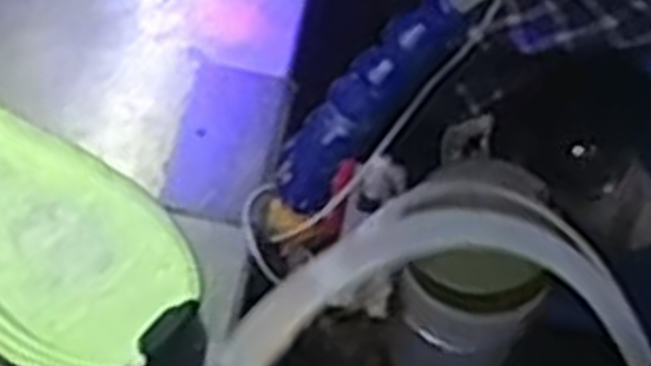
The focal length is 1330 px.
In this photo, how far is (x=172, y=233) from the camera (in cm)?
56.3

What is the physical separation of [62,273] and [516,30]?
21.66 inches

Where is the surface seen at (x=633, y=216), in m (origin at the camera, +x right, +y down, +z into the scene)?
(0.280, 0.030, 1.241)

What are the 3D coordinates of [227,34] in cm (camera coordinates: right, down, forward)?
(-4.9, -7.4, 66.0)

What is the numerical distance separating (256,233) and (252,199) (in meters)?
0.015

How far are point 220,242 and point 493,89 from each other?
0.647 metres

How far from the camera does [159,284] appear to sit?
542mm

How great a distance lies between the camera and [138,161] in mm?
615

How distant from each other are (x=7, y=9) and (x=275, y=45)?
0.136 meters

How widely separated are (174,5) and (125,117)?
0.077 meters

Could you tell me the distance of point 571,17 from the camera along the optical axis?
0.992m

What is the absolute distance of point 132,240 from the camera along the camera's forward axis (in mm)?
566

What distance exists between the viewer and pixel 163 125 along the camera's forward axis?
62.7cm

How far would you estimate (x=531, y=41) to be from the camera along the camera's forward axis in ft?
3.322

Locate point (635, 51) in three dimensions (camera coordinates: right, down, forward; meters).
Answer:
(0.225, -0.096, 0.980)

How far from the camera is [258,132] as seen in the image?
2.060ft

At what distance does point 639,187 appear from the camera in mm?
1243

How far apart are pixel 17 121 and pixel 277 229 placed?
0.127m
